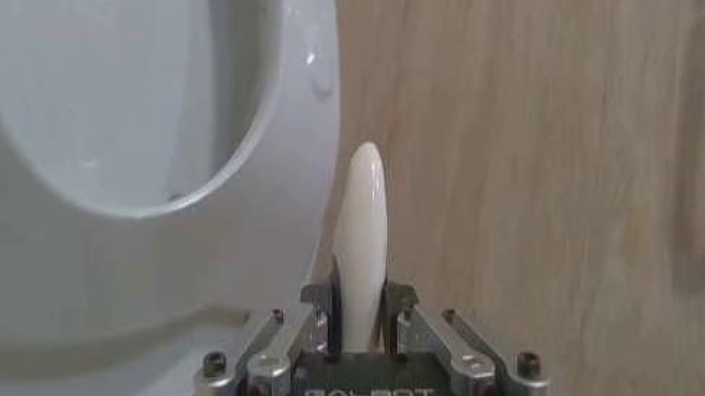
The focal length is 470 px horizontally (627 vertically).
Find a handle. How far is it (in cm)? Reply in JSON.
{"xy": [360, 218], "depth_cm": 19.4}
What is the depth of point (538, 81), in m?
0.65
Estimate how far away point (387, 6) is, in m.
0.82
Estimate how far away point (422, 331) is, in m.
0.16
